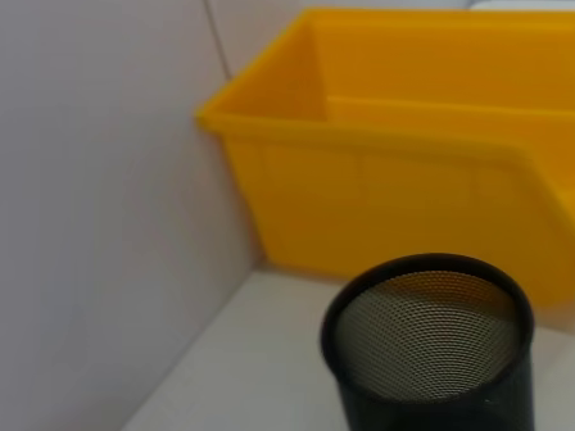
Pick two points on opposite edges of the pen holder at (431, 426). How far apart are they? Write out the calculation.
True span ≈ 7.4 cm
Opposite edges: (343, 407), (532, 403)
Span in the image = √((532 − 343)² + (407 − 403)²) = 189 px
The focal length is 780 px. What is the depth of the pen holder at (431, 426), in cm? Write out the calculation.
Distance from the camera = focal length × true span / span in the image = 780 × 7.4 / 189 = 30.5 cm
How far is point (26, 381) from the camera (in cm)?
36.2
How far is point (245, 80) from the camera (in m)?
0.455
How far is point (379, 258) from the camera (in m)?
0.456
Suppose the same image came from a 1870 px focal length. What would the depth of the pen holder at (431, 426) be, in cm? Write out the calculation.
Distance from the camera = focal length × true span / span in the image = 1870 × 7.4 / 189 = 73.2 cm
